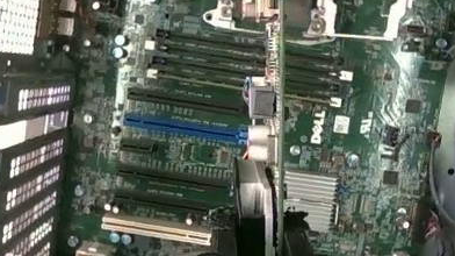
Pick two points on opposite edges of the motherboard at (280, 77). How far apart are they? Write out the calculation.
Actual span ≈ 29.5 cm
Opposite edges: (63, 51), (441, 97)
Span in the image = √((441 - 63)² + (97 - 51)²) = 381 px
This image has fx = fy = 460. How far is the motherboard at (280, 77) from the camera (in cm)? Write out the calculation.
Depth = focal length · actual span / span in the image = 460 · 29.5 / 381 = 35.6 cm
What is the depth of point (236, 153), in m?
0.359
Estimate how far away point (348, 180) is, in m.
0.359
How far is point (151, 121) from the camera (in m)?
0.353
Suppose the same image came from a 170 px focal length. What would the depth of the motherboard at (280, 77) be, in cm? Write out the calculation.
Depth = focal length · actual span / span in the image = 170 · 29.5 / 381 = 13.2 cm
